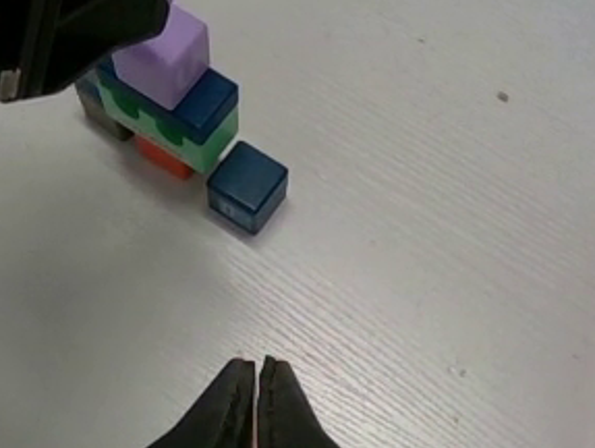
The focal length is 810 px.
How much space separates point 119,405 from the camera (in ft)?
1.242

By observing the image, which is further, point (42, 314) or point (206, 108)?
point (42, 314)

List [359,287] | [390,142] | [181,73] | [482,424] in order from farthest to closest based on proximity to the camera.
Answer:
[390,142] > [359,287] > [482,424] > [181,73]

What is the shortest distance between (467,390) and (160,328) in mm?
152

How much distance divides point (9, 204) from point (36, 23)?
0.726 ft

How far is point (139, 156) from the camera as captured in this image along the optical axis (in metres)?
0.430

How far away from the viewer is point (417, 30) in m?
0.469

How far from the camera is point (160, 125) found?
37.5cm

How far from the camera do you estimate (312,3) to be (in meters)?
0.474

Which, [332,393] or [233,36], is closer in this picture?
[332,393]

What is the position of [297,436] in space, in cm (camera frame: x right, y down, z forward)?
(0.0, 2.8, 10.4)

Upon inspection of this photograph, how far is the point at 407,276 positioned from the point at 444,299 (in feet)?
0.072

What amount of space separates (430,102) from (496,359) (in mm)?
146

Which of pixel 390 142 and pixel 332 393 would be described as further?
pixel 390 142

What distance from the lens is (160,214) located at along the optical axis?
0.418 metres

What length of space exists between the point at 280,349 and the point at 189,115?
0.394 feet

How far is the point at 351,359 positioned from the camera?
392 millimetres

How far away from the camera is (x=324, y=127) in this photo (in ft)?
1.450

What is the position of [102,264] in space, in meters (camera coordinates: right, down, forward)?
(-0.097, 0.021, 0.406)

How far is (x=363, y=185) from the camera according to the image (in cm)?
42.9

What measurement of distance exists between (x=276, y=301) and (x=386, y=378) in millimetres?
66

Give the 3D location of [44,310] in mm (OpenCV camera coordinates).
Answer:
(-124, 42, 395)

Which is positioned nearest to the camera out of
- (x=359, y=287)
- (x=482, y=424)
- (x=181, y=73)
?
(x=181, y=73)
